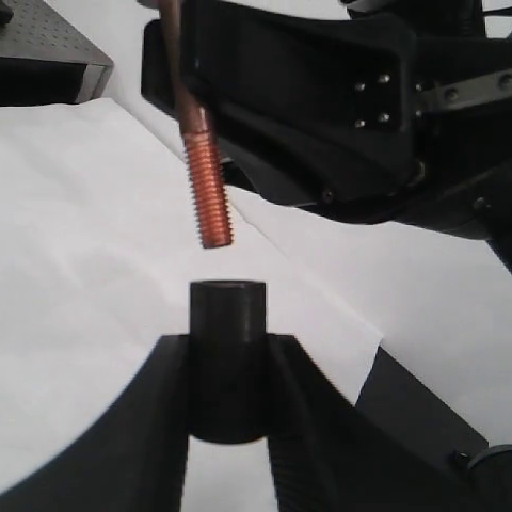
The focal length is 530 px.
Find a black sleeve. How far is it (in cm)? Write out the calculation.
Pixel: (227, 320)
Endpoints: (228, 281), (228, 443)
Apparent size = 443 - 281 = 162 px
Physical size ≈ 3.2 cm
Depth = focal length · physical size / apparent size = 530 · 3.2 / 162 = 10.5 cm
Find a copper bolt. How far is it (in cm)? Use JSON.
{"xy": [201, 176], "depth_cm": 12.1}
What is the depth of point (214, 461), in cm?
44.2
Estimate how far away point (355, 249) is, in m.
0.717
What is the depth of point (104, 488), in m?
0.063
